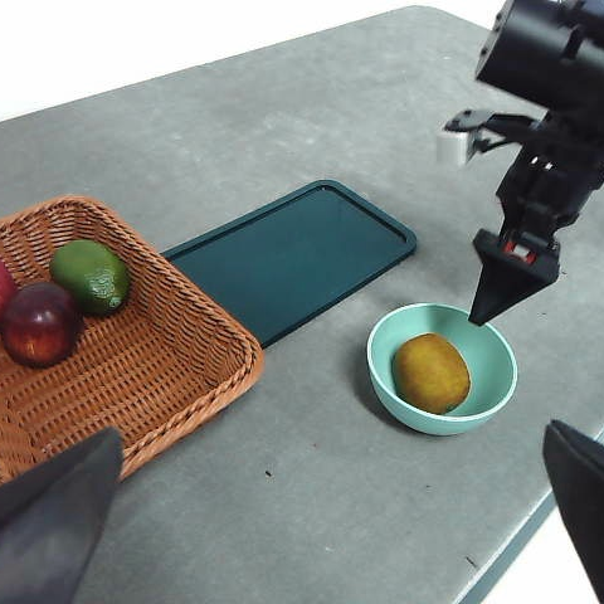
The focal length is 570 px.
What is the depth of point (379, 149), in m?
0.781
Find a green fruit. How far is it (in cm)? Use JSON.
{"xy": [83, 264], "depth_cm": 49.0}
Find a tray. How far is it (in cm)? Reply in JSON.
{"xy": [282, 263], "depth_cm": 60.0}
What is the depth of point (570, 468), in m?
0.109
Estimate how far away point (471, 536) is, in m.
0.414
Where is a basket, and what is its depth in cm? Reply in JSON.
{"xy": [154, 368], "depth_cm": 48.8}
